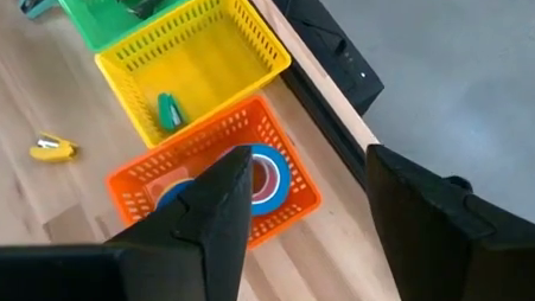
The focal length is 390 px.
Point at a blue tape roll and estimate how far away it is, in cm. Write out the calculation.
Location: (266, 157)
Edge pixels: (269, 145), (271, 212)
Span in the image = sqrt((271 - 269)^2 + (212 - 145)^2) = 67 px
Real span ≈ 5.7 cm
Depth = focal length * real span / span in the image = 390 * 5.7 / 67 = 33.2 cm
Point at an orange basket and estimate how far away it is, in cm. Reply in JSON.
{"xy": [242, 125], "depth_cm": 38.3}
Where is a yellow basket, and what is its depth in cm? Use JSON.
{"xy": [205, 56], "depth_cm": 42.1}
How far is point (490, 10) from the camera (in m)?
1.45
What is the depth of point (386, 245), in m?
0.09
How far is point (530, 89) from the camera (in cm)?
135.3
